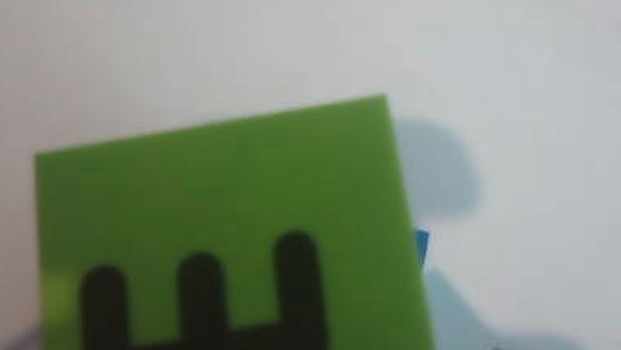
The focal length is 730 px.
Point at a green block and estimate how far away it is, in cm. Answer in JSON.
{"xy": [236, 333], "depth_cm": 9.2}
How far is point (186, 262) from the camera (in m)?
0.095
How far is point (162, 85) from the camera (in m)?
0.209
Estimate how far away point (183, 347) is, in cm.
9.2
